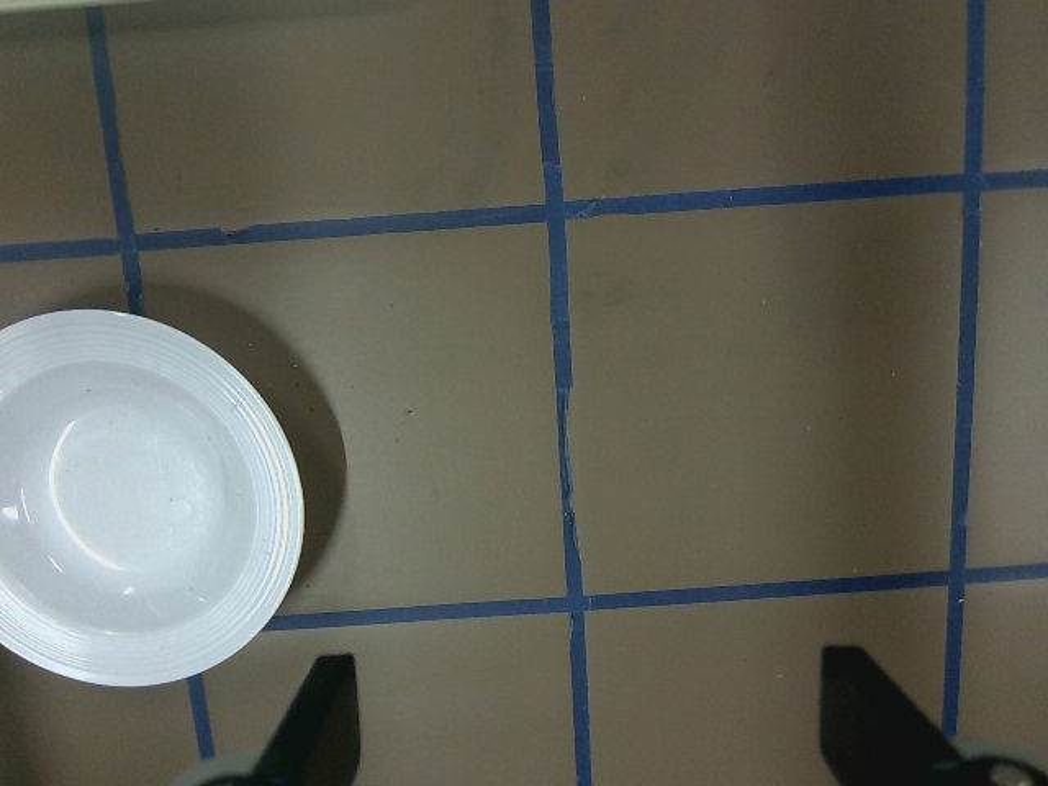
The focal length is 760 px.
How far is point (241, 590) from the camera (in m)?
0.44
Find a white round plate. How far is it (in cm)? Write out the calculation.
Position in the image: (151, 492)
Opposite edges: (151, 321), (151, 683)
Size in pixels = 683 − 321 = 362 px
Real size ≈ 21.5 cm
Distance = focal length × real size / size in pixels = 760 × 21.5 / 362 = 45.1 cm
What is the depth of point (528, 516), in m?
0.47
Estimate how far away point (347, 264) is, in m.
0.44
